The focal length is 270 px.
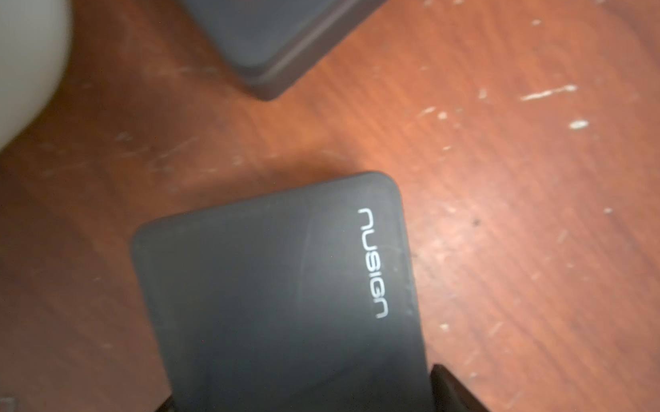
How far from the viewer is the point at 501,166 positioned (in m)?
0.097

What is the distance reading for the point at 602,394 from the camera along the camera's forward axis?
0.350 feet

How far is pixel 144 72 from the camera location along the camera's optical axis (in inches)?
3.36

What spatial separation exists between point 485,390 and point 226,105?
136mm

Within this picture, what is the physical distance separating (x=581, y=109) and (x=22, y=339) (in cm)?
21.0

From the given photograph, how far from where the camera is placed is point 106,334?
0.091 metres

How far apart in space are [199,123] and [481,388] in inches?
5.38

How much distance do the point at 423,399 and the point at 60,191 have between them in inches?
4.99

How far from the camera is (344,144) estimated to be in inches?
3.59

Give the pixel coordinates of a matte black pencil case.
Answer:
[276, 287]

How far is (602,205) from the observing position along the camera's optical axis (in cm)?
10.1

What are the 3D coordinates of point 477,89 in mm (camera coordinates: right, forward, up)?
(49, 94, 36)

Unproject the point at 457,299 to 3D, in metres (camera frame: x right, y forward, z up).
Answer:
(0.047, 0.099, -0.032)

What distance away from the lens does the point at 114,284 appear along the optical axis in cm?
8.9

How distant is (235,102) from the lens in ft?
0.287
